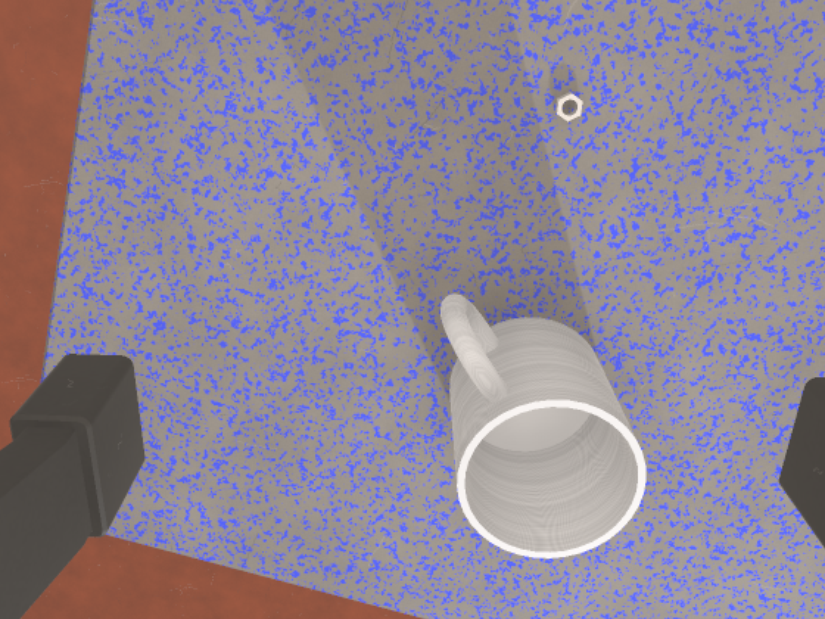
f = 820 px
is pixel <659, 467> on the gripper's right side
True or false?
true
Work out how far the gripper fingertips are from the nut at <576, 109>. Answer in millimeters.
246 mm
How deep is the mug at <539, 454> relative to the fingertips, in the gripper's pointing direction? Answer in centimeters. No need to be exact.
23 cm
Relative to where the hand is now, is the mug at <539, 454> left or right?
right
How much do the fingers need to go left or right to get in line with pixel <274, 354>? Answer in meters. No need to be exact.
left by 0.07 m
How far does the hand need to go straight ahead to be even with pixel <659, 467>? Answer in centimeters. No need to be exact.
24 cm
